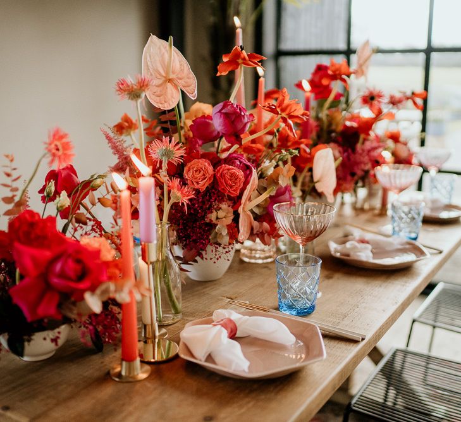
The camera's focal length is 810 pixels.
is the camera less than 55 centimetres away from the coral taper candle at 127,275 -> No
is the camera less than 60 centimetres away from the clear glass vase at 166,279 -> No
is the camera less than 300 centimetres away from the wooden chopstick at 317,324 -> Yes
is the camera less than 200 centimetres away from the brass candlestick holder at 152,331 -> Yes
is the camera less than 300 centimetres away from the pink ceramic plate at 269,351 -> Yes
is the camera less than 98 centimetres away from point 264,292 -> No
